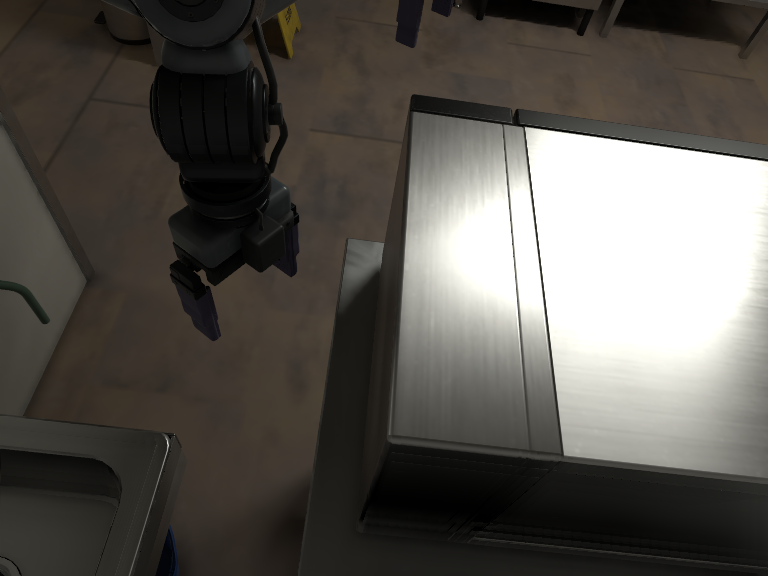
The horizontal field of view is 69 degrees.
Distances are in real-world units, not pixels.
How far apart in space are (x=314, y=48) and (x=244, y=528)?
2164 mm

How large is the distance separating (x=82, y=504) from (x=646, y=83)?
303.4cm

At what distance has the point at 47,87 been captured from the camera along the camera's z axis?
2.300 meters

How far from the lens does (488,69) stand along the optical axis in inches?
108.22

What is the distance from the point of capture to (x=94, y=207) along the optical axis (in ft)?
6.453

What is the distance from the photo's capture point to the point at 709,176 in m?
0.570

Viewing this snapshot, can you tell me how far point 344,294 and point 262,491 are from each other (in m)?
0.915

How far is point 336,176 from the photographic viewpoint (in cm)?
219.6

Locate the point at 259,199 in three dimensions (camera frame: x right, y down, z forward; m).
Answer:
(-0.096, -0.068, 0.431)

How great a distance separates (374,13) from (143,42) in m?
1.160

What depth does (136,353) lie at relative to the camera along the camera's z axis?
1.667 metres

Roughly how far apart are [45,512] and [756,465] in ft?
2.579

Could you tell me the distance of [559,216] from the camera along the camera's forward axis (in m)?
0.511

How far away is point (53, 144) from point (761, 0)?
3.407 metres

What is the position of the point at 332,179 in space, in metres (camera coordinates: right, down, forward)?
(-0.201, -0.424, 2.184)

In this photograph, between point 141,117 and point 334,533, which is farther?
point 141,117

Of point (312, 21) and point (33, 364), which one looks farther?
point (312, 21)

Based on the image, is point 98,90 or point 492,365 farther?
point 98,90

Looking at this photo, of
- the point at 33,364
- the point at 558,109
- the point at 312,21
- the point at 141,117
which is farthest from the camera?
the point at 312,21

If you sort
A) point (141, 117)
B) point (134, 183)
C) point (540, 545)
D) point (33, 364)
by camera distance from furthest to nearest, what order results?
point (141, 117) > point (134, 183) > point (33, 364) > point (540, 545)

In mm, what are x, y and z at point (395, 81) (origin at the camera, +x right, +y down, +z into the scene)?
(54, -962, 2603)

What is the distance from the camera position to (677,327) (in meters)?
0.453

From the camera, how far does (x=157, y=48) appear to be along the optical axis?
2389 mm
